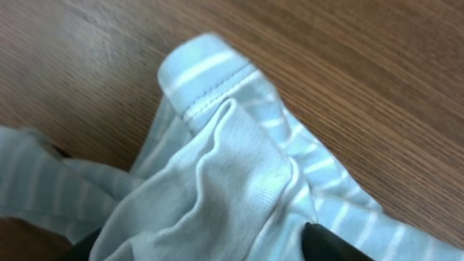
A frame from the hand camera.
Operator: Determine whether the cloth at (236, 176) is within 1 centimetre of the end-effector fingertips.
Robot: Nope
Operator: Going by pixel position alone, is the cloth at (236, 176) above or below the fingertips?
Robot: Above
